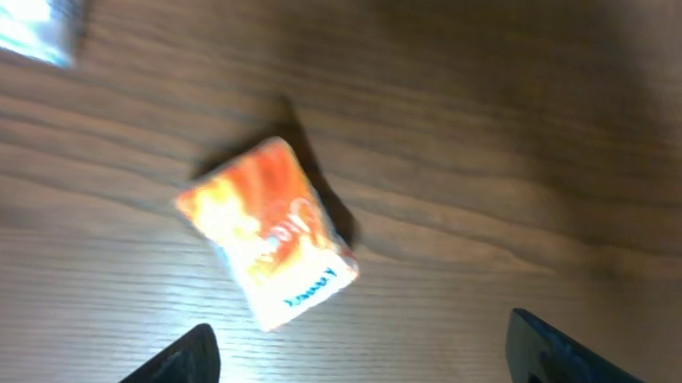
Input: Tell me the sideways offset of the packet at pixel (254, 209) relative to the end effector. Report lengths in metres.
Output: 0.039 metres to the left, roughly.
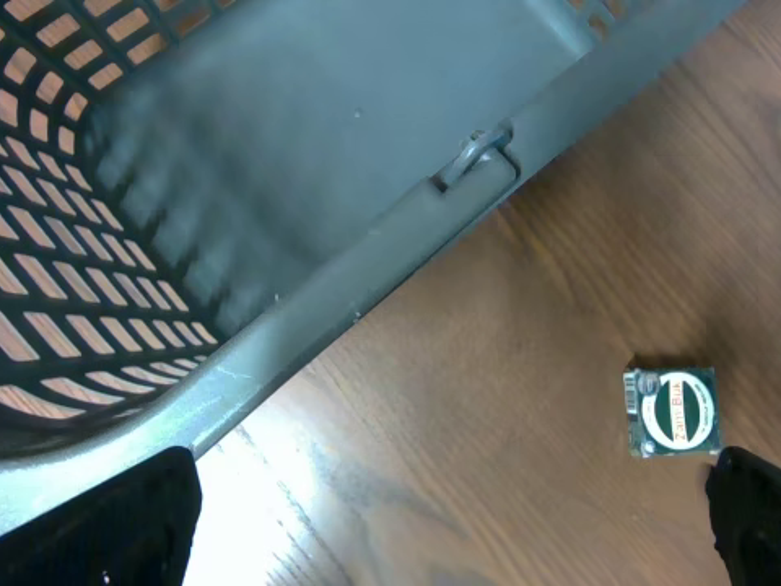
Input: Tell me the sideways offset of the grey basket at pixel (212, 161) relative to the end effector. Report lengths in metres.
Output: 0.178 metres to the left, roughly.
